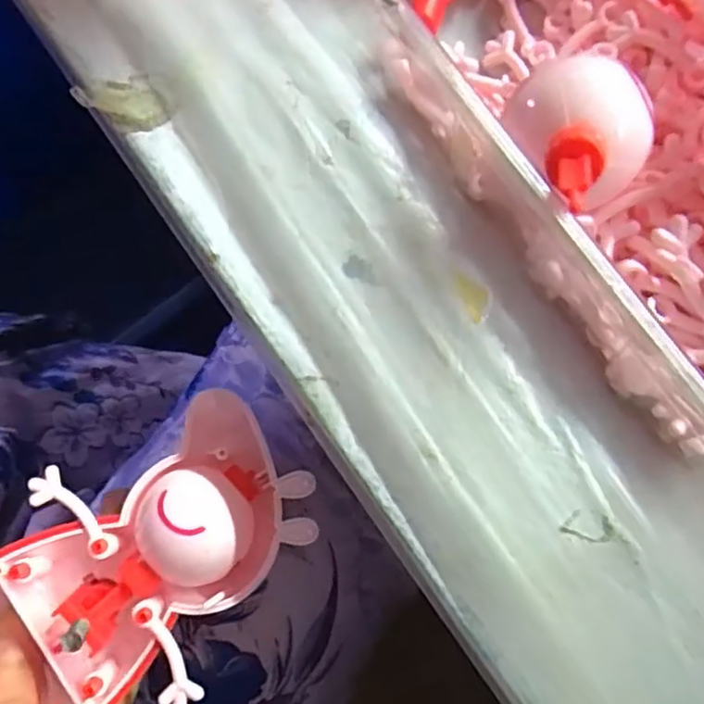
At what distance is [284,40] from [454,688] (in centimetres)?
81.7

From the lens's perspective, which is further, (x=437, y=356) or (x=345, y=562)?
(x=345, y=562)

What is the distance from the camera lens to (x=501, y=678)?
0.145 metres

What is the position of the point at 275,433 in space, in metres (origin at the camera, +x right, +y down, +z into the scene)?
(-0.027, 0.029, 0.230)

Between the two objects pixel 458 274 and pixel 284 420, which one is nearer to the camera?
pixel 458 274

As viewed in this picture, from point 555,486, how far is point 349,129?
114 millimetres

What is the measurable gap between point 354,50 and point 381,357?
99mm

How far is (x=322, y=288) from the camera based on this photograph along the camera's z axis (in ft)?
0.571

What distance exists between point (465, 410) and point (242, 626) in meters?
0.122

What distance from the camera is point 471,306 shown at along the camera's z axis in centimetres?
17.4

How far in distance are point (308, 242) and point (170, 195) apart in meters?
0.042

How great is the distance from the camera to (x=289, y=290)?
6.84 inches

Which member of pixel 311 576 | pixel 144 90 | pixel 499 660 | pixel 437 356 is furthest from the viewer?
pixel 311 576

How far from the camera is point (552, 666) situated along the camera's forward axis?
0.145 m

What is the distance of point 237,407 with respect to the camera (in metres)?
0.199

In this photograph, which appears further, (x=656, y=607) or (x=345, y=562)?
(x=345, y=562)

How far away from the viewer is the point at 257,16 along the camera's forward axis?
0.665 ft

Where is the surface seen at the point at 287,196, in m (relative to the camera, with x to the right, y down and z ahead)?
(-0.018, -0.044, 0.184)

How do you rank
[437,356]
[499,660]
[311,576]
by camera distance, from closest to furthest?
[499,660], [437,356], [311,576]

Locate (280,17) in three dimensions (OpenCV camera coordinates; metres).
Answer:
(-0.022, -0.104, 0.203)

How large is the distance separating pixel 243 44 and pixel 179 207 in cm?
5.9

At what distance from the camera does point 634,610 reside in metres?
0.150

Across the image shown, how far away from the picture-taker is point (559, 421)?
0.164 metres
